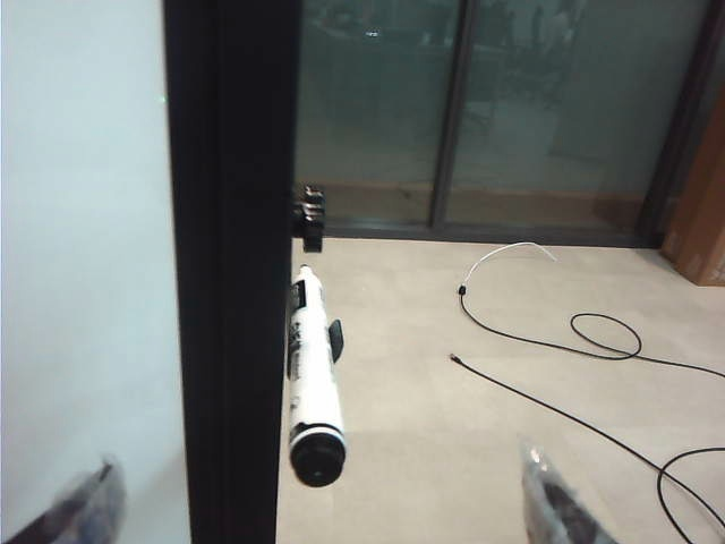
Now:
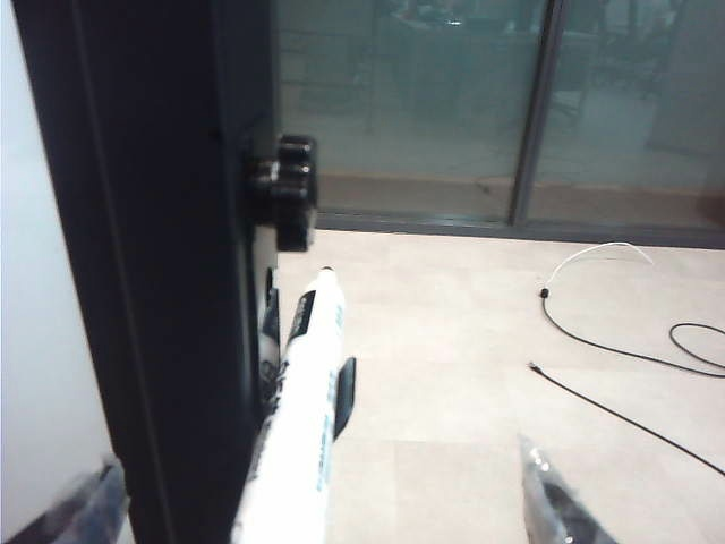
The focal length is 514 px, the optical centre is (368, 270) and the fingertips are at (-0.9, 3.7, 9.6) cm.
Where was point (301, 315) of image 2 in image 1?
[298, 295]
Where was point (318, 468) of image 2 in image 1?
[330, 373]
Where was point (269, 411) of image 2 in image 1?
[295, 348]
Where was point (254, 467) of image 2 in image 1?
[295, 374]
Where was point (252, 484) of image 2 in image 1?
[298, 381]
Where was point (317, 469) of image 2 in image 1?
[330, 374]
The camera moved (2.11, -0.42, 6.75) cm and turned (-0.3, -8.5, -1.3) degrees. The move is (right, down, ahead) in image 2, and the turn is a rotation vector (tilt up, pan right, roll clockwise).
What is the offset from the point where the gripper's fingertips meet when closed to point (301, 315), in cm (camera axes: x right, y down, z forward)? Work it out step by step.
Match in image 1: (298, 295)
Lens distortion: small
Corrected for the turn = (298, 295) rotated by (0.3, 8.5, 1.3) degrees = (374, 291)
Shift in x = 374 − 301 = 73 px
Pixels from centre = 374 − 368 = 6 px
Depth = (focal length × move right − pixels from centre × move ahead) / shift = (514 × 2.11 − 6 × 6.75) / 73 = (1084.54 − 40.5) / 73 = 1044.04 / 73 = 14.3 cm
Right of the camera = (x − centre x) × depth / focal length = (301 − 368) × 14.3 / 514 = -1.9 cm
Down from the camera = (y − centre y) × depth / focal length = (315 − 270) × 14.3 / 514 = 1.3 cm
From the fingertips = (right, down, depth) − fingertips = (-1.9, 1.3, 14.3) − (-0.9, 3.7, 9.6) = (-1.0, -2.4, 4.7) cm
Between the fingers? no
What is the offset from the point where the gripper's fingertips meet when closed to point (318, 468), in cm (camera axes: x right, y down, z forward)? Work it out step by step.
Match in image 1: (330, 373)
Lens distortion: small
Corrected for the turn = (330, 373) rotated by (0.3, 8.5, 1.3) degrees = (404, 370)
Shift in y = 370 − 468 = -98 px
Pixels from centre = 370 − 270 = 100 px
Depth = (focal length × move down − pixels from centre × move ahead) / shift = (514 × (-0.42) − 100 × 6.75) / (-98) = (-215.88 − 675) / (-98) = -890.88 / (-98) = 9.1 cm
Right of the camera = (x − centre x) × depth / focal length = (318 − 368) × 9.1 / 514 = -0.9 cm
Down from the camera = (y − centre y) × depth / focal length = (468 − 270) × 9.1 / 514 = 3.5 cm
From the fingertips = (right, down, depth) − fingertips = (-0.9, 3.5, 9.1) − (-0.9, 3.7, 9.6) = (0.0, -0.2, -0.5) cm
Between the fingers? yes
